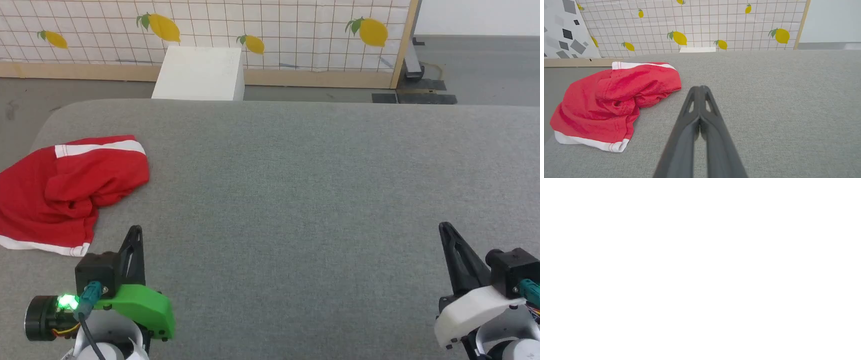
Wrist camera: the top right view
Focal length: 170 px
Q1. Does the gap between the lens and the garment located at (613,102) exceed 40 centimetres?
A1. No

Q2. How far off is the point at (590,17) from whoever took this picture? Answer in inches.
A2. Around 35.3 inches

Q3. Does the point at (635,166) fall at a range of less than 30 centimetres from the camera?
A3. Yes

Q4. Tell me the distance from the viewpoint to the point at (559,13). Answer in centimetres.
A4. Around 88.2 centimetres

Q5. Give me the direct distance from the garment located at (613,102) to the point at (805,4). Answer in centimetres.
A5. Around 96.5 centimetres

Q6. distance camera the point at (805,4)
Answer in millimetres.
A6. Around 808 millimetres

